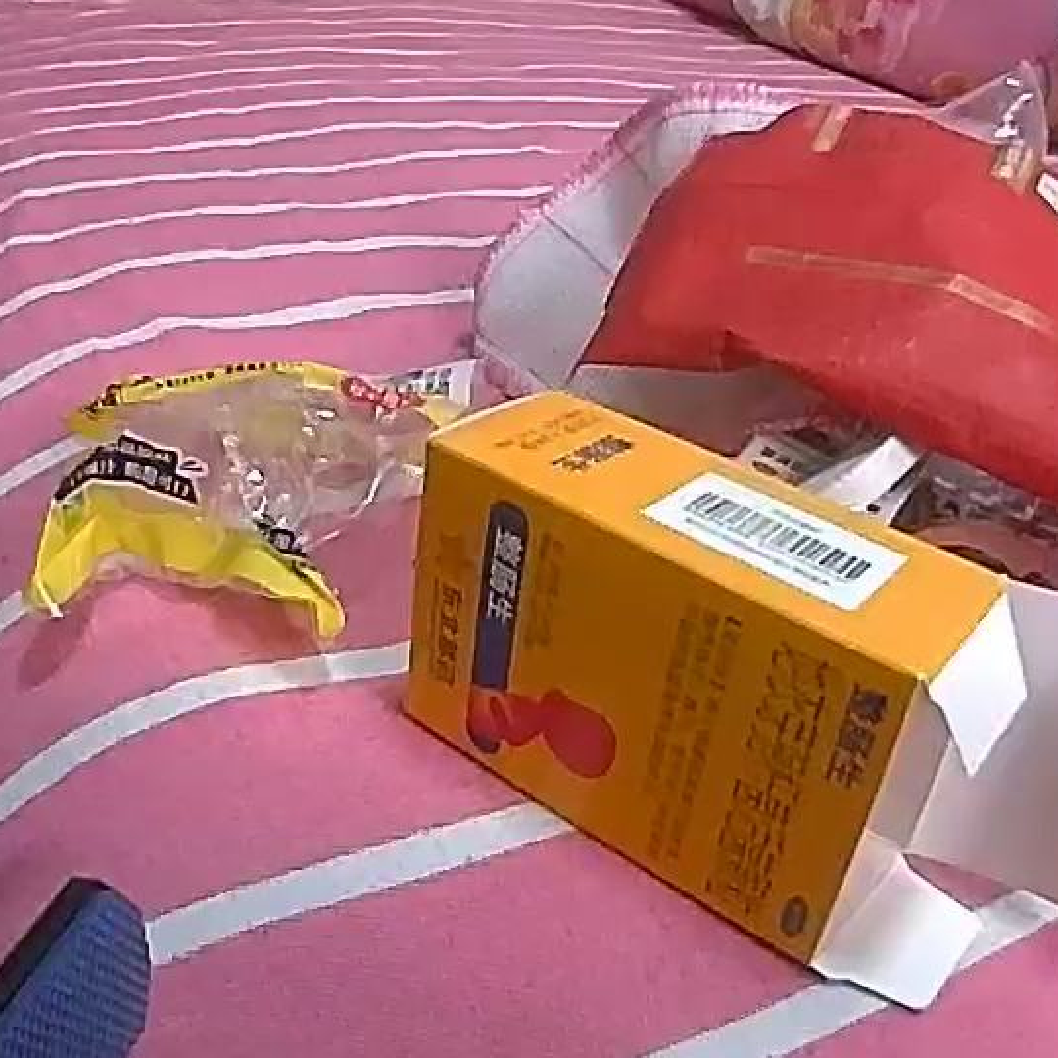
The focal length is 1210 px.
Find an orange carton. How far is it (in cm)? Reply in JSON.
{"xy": [782, 698], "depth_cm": 20.9}
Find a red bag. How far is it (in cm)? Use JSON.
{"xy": [847, 247], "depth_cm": 31.2}
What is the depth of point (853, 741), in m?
0.203
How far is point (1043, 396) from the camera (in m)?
0.285
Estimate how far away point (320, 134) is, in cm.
66.3
